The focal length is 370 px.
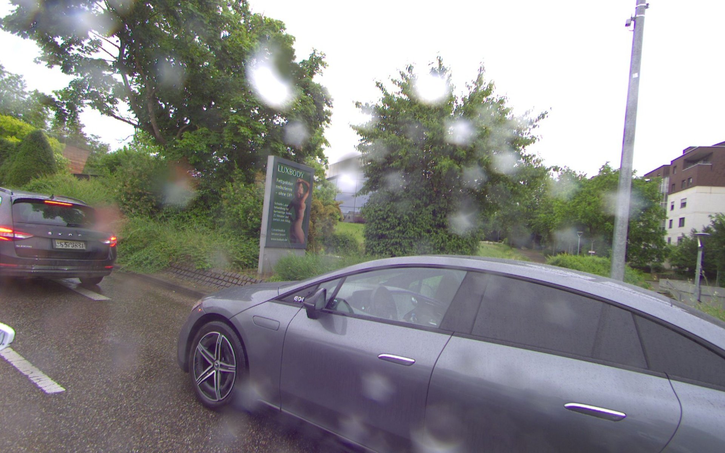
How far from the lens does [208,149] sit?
10590mm

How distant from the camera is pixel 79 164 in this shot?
52.9 m

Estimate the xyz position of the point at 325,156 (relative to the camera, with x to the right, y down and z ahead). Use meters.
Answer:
(-2.51, -5.03, 24.18)

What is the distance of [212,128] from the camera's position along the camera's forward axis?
13009mm

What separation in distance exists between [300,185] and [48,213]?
4.72m

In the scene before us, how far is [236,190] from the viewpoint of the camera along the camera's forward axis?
405 inches

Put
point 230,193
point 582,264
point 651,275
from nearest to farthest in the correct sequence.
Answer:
point 230,193, point 582,264, point 651,275

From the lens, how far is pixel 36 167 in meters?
20.8

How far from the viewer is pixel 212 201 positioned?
11.0 metres

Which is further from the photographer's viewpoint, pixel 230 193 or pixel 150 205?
pixel 150 205

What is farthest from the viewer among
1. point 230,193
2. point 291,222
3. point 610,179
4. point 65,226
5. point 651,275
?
point 651,275

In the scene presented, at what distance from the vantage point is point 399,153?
6776 mm

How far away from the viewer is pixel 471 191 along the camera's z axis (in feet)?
24.4

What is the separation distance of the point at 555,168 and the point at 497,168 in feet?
3.40

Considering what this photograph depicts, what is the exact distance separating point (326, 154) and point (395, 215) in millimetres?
20120

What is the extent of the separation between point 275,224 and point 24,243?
4.16m

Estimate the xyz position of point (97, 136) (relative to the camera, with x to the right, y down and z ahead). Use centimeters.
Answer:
(-4891, -1760, 6828)

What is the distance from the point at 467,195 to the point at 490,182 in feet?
2.10

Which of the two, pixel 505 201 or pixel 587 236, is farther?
pixel 587 236

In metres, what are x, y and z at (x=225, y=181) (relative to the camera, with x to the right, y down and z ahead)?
(-4.18, -1.62, 11.28)

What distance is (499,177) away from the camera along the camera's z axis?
7259 mm

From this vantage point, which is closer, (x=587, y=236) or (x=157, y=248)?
(x=157, y=248)

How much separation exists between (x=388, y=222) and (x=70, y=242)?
535 cm
